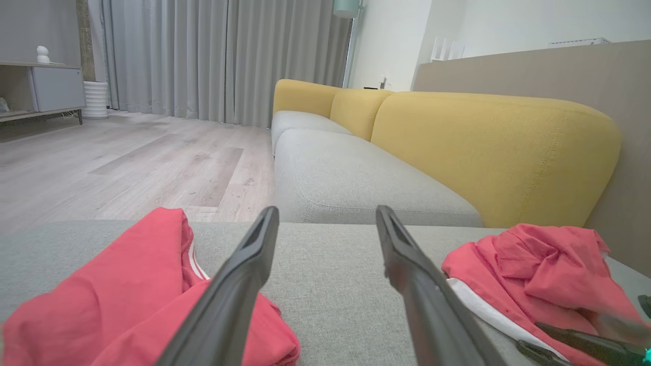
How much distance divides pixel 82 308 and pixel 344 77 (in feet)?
12.14

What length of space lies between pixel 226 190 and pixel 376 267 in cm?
119.0

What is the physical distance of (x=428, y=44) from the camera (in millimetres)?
1678

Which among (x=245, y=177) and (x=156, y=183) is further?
(x=245, y=177)

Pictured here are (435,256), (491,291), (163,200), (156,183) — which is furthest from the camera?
(156,183)

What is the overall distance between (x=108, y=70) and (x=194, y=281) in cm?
391.5

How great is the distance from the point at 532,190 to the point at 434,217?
279 millimetres

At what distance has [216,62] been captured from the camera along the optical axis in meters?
3.04

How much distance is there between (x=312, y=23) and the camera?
3097mm

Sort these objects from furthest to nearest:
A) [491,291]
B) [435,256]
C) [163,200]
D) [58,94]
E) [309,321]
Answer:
[58,94] > [163,200] > [435,256] > [491,291] > [309,321]

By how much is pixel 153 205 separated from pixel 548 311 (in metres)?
1.30

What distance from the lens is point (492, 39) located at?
56.66 inches

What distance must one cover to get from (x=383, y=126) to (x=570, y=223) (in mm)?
993

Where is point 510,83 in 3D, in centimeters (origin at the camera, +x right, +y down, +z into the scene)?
(79.5, -48.0, 103.7)

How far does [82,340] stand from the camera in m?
0.14

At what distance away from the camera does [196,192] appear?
1268mm

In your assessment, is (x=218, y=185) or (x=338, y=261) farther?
(x=218, y=185)

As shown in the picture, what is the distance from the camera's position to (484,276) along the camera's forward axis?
27.6 cm

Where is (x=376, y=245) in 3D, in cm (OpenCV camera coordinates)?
(7.4, 7.5, 36.5)

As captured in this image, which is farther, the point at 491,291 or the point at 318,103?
the point at 318,103

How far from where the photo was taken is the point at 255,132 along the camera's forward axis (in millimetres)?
2964

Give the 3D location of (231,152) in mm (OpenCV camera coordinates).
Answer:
(-763, -342, 2010)

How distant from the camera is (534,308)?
0.26 m
